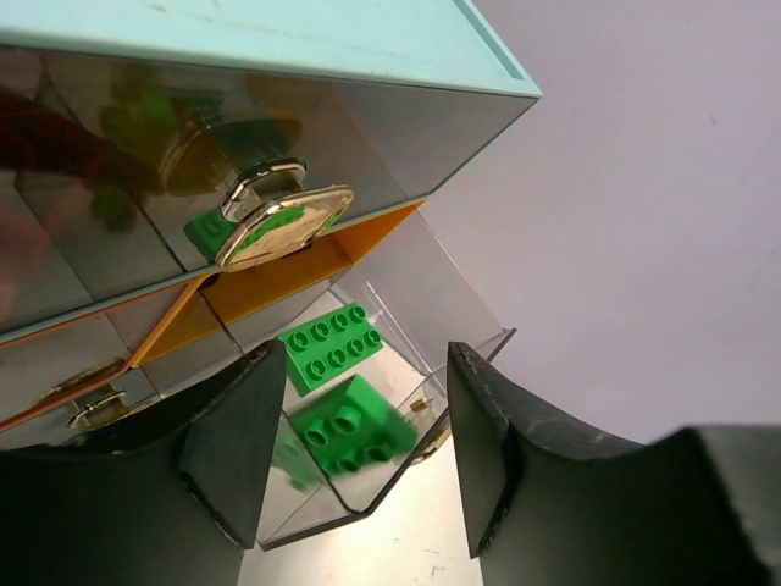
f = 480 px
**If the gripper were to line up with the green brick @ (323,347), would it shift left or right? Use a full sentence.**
Relative to the end effector, the green brick @ (323,347) falls on the left.

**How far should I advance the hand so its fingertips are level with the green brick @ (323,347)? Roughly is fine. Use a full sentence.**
For the fingertips to be even with the green brick @ (323,347), the arm must advance 0.05 m.

